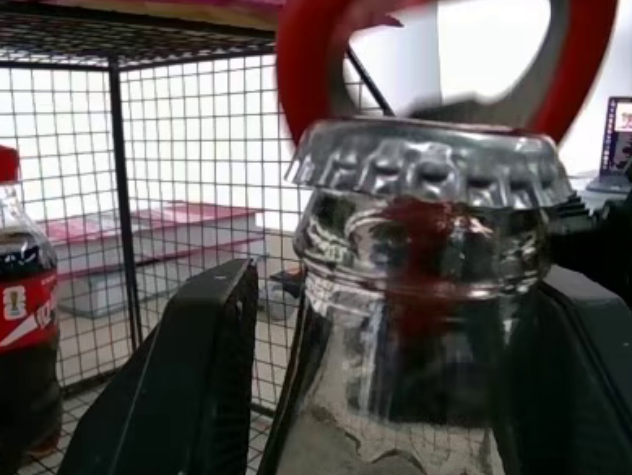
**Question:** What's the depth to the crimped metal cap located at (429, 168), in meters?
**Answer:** I'd say 0.070 m.

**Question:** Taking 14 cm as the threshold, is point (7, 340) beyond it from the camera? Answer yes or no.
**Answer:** yes

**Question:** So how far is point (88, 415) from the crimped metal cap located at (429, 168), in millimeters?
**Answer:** Just about 44 mm.

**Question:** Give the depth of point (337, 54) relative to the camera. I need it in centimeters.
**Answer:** Close to 7.3 cm.

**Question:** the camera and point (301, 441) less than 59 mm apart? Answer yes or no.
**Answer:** no

